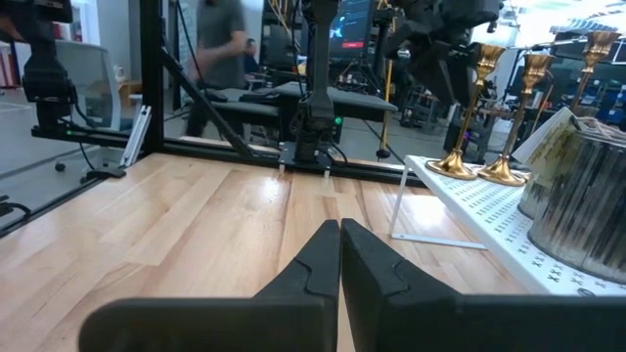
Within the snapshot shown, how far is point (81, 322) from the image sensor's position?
286 mm

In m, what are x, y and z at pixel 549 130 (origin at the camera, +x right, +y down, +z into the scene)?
(0.190, -0.038, 0.252)

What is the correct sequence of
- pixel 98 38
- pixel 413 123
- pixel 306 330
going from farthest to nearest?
pixel 413 123 → pixel 98 38 → pixel 306 330

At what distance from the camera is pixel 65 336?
0.887 feet

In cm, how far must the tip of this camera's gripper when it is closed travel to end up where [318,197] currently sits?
52.7

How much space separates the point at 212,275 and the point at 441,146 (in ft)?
14.886

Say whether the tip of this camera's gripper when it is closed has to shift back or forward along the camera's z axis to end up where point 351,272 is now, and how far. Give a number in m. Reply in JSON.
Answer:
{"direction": "back", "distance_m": 0.024}

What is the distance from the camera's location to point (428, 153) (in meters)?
3.928

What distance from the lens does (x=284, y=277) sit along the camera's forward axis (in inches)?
2.61

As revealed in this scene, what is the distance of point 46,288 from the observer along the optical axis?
0.317m

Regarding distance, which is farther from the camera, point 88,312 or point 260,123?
point 260,123

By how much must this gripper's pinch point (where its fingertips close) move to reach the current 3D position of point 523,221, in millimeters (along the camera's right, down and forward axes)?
(191, 23, 190)

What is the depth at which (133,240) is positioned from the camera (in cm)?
41.6

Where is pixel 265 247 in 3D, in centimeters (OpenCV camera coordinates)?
(-6.3, 9.6, 44.1)

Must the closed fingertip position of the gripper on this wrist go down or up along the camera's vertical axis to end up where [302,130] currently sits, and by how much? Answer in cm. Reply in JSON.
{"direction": "up", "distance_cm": 13.0}

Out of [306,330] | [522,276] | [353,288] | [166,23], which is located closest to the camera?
[306,330]

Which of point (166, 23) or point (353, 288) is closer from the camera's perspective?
point (353, 288)

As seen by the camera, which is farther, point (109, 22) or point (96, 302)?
point (109, 22)

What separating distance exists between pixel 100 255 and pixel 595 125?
0.507 metres

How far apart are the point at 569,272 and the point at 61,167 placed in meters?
0.768

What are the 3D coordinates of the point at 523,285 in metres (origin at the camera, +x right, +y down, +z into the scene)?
(0.144, 0.073, 0.214)

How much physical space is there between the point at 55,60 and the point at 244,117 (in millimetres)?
570

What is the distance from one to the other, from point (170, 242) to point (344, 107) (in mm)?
862

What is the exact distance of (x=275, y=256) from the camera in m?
0.424

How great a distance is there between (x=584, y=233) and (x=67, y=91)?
929mm

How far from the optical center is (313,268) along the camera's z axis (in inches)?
2.75

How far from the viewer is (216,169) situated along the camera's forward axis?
2.303 ft
